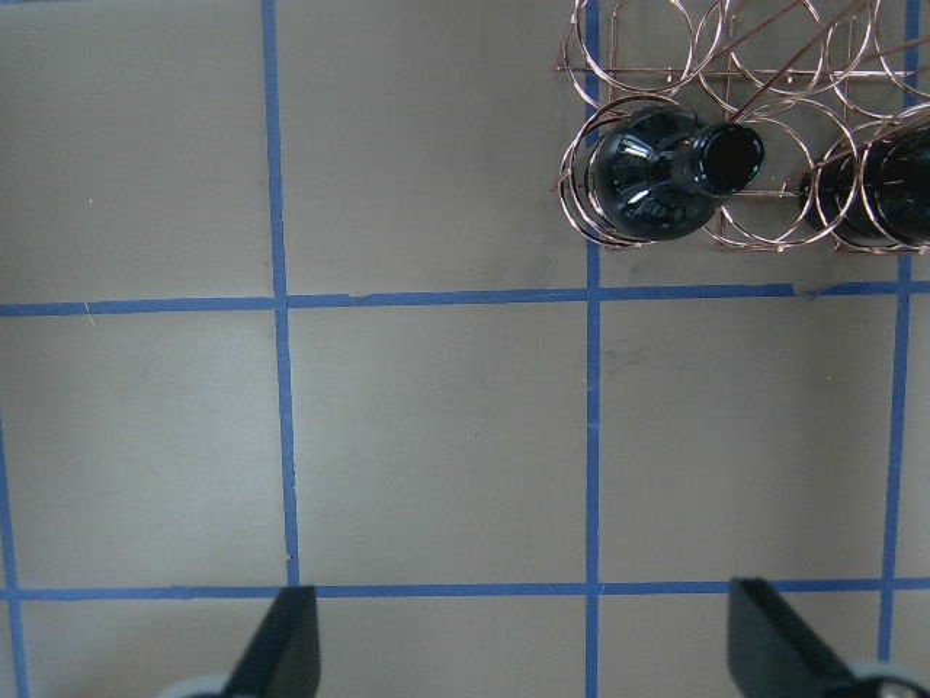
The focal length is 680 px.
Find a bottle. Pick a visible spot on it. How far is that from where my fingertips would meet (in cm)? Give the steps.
Where the fingertips would meet: pixel (517, 592), depth ≈ 16.0 cm
Bottle: pixel (663, 167), depth ≈ 32.8 cm
Ahead = object depth − fingertip depth = 32.8 − 16.0 = 16.8 cm
Right of the fingertips ≈ 8.3 cm
Down from the fingertips ≈ -14.6 cm
Distance = √(ahead² + right² + down²) = √(16.8² + 8.3² + (-14.6)²) = 23.8 cm
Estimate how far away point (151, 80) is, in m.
0.518
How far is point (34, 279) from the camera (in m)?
0.538
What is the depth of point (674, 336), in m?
0.528
